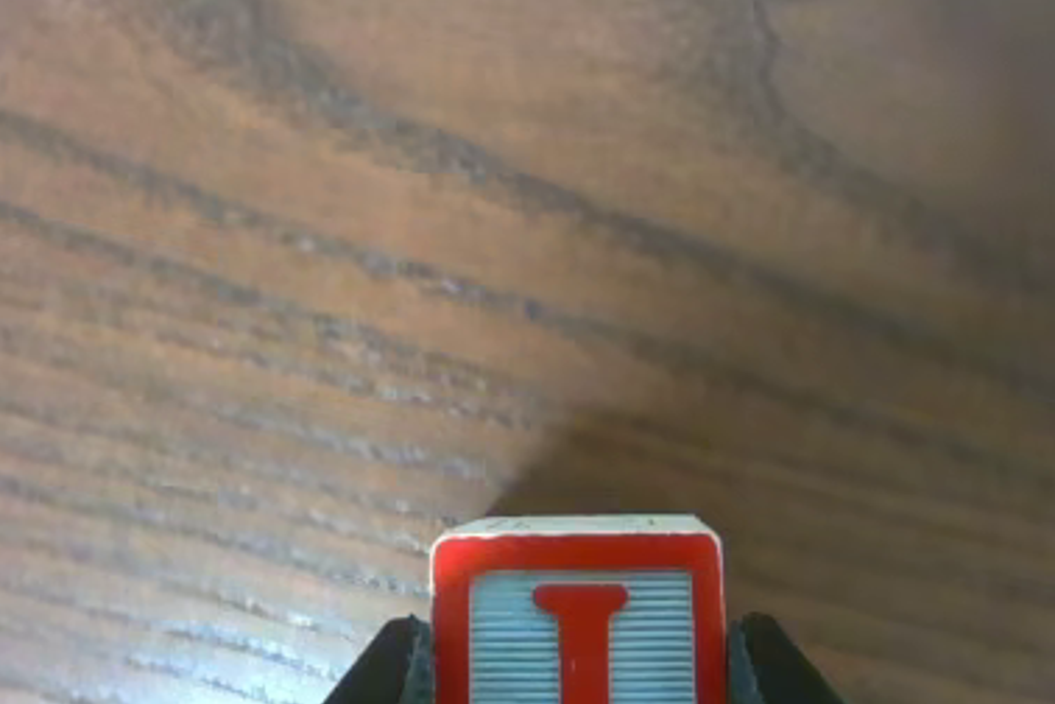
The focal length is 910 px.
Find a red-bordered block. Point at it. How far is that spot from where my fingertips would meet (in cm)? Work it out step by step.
Where the fingertips would meet: at (564, 692), depth ≈ 9.5 cm
Red-bordered block: at (579, 599), depth ≈ 8.7 cm
Ahead = object depth - fingertip depth = 8.7 - 9.5 = -0.8 cm
Right of the fingertips ≈ 0.1 cm
Down from the fingertips ≈ -1.2 cm
Straight-line distance = √(ahead² + right² + down²) = √((-0.8)² + 0.1² + (-1.2)²) = 1.4 cm
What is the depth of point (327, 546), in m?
0.123
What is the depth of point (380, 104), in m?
0.129
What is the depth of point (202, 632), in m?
0.123
